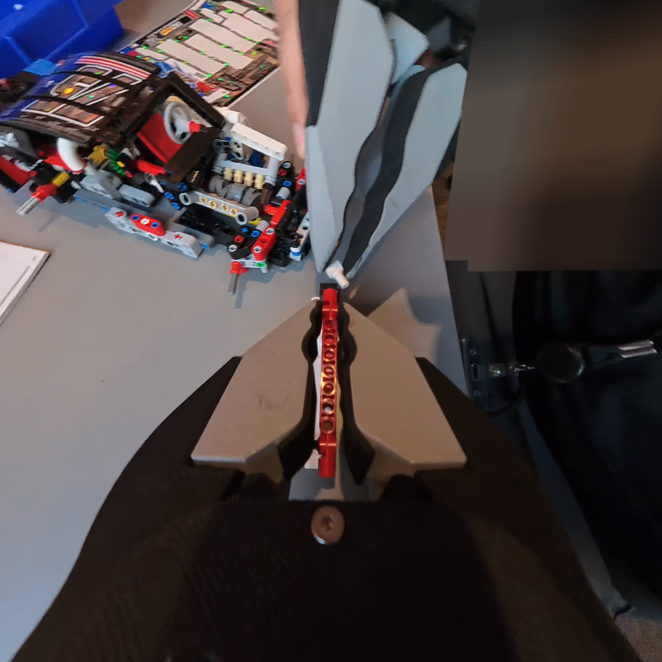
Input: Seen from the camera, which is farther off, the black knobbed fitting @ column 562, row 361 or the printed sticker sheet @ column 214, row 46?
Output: printed sticker sheet
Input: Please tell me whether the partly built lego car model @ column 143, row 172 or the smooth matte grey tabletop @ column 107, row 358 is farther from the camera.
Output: partly built lego car model
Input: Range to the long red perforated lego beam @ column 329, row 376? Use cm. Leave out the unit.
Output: 12
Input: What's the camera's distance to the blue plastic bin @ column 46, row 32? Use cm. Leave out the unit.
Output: 24
